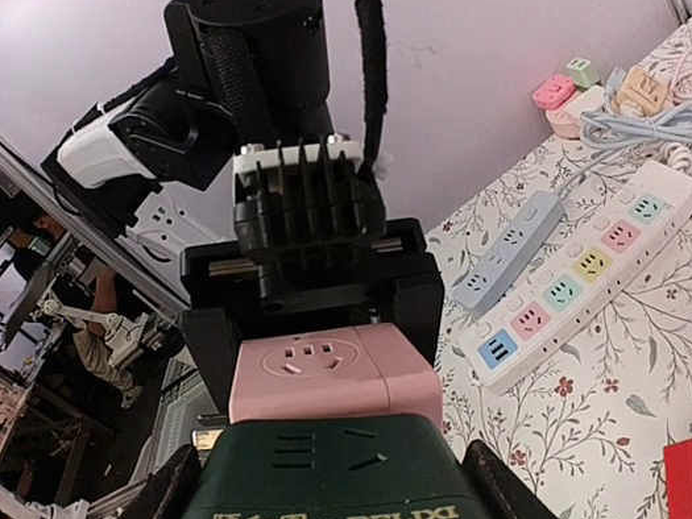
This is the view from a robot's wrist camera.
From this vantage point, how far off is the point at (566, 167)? 54.7 centimeters
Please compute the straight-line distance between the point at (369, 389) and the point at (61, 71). 66.3 centimeters
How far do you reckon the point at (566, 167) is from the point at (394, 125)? 25.3 centimeters
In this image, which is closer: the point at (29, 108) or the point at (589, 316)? the point at (589, 316)
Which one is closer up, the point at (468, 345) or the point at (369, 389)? the point at (369, 389)
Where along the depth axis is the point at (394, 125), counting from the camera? 63.7 centimeters
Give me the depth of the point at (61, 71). 52.7 centimeters
